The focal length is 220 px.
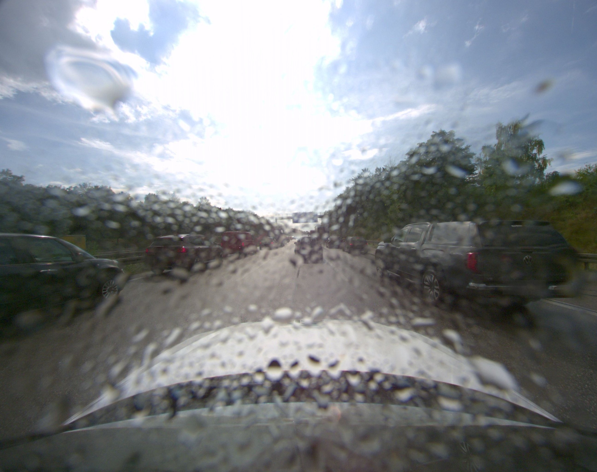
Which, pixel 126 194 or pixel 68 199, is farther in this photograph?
pixel 126 194

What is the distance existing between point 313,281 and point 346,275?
157 cm

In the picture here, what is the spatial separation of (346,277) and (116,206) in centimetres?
7655

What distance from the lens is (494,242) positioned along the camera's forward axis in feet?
12.2

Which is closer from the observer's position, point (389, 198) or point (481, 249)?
point (481, 249)

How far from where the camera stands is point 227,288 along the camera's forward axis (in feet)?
21.3

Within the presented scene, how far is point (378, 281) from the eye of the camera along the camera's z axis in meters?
7.27

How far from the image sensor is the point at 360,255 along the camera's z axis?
54.3 ft

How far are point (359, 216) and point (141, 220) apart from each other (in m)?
76.3

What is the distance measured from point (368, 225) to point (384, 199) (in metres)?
12.6

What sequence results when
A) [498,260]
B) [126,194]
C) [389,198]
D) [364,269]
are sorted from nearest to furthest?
[498,260]
[364,269]
[389,198]
[126,194]

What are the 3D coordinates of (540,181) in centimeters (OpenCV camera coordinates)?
(3721, -828, 3499)

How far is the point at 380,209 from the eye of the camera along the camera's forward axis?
41.0m

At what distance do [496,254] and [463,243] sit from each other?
0.49 m

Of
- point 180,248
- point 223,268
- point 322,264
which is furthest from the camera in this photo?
point 322,264

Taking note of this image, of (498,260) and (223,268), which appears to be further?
(223,268)

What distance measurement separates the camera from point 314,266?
1101 centimetres

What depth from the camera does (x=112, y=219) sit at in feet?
210

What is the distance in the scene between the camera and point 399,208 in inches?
1100

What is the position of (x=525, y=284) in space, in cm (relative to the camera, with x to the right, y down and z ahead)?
(375, 82, 377)

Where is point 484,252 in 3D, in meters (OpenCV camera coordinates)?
(2.99, 0.30, 3.67)

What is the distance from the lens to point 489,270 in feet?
12.0

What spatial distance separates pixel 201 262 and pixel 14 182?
67.0 metres
